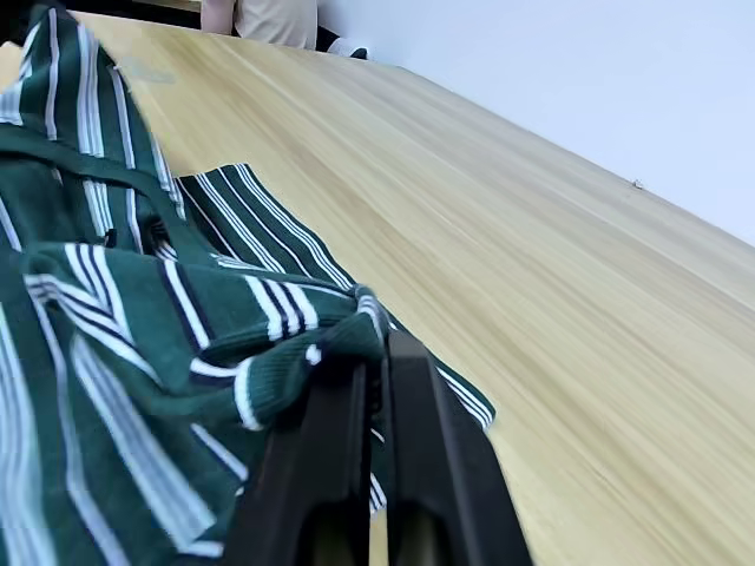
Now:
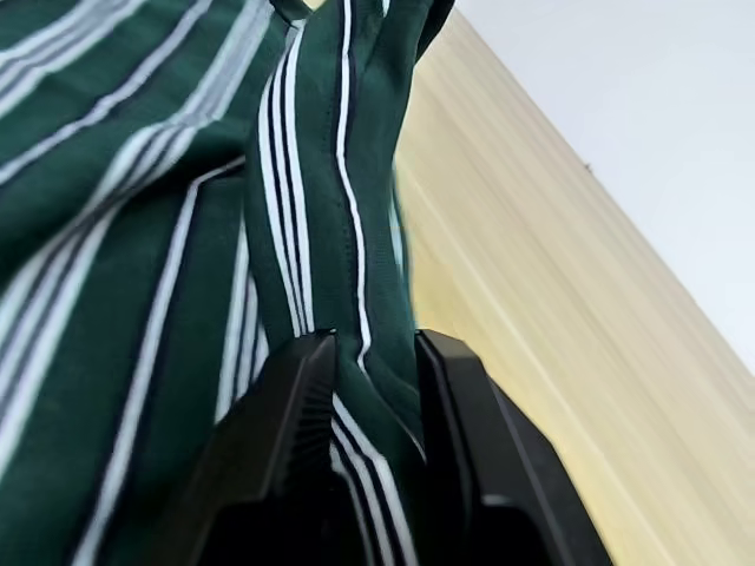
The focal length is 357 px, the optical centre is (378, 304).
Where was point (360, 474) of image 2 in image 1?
out of view
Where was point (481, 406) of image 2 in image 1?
on the gripper
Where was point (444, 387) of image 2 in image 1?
on the gripper
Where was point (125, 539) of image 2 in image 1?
on the gripper
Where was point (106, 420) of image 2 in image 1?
on the gripper
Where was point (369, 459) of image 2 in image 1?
out of view
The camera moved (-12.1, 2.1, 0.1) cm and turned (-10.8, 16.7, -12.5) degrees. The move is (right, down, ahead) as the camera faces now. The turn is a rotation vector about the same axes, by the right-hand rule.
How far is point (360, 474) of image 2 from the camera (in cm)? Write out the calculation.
Same point in image 1: out of view, so can't triangulate
Estimated depth ~ 8.2 cm
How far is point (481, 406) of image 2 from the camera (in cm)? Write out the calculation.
Same point in image 1: it moves with the camera, so can't triangulate
Estimated depth ~ 6.6 cm
